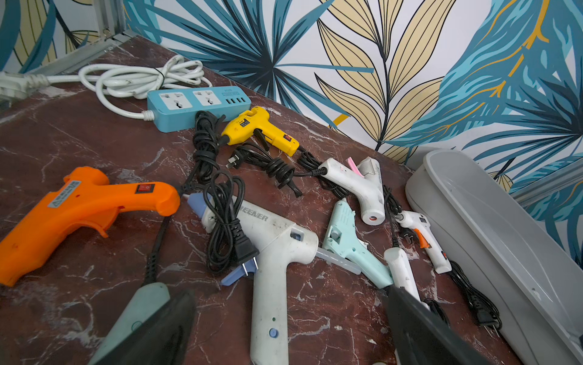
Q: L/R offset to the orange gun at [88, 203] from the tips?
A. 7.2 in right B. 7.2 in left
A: B
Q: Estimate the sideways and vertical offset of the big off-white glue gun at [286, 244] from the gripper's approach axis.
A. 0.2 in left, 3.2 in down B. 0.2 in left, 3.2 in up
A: A
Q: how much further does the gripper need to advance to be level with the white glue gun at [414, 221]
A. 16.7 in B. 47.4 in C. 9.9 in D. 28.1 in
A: C
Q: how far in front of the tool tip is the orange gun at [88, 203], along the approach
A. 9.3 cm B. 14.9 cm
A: A
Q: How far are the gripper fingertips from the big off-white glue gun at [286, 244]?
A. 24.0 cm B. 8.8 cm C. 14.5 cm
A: C
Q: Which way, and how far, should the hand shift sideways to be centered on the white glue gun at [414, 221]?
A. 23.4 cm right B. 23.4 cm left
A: A
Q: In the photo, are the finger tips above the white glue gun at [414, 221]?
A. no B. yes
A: A
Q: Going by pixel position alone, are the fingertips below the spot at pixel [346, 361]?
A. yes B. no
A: B
